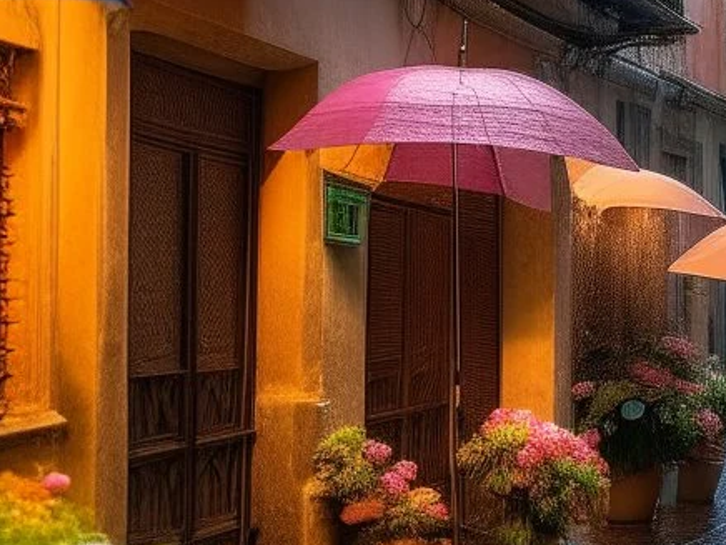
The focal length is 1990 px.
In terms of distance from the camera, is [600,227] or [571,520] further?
[600,227]

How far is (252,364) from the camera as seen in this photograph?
11.0 metres

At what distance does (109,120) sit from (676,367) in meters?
7.68

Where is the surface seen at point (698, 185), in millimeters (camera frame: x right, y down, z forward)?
(3742, -969, 22061)

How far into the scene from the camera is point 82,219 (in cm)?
858

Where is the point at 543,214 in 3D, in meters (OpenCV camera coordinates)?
(1.42, -0.46, 15.58)

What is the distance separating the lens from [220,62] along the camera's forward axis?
10.7 m

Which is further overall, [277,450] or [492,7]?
[492,7]

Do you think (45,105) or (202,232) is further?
(202,232)

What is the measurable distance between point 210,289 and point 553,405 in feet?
17.7

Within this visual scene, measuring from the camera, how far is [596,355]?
52.4 feet

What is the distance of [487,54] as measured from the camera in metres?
14.5

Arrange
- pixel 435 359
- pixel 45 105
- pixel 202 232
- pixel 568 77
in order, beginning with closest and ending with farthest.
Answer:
pixel 45 105 → pixel 202 232 → pixel 435 359 → pixel 568 77

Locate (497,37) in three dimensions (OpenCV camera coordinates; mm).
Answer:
(990, -1732, 14707)

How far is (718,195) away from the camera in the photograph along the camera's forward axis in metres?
23.4

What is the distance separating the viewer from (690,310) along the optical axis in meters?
21.2

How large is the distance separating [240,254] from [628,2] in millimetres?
6431

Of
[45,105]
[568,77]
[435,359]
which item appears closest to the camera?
[45,105]

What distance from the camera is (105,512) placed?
28.6ft

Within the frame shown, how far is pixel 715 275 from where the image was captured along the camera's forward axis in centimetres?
1450

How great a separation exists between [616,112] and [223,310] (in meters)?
8.61

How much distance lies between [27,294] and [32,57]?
3.22 feet

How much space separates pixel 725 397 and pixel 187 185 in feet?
21.8
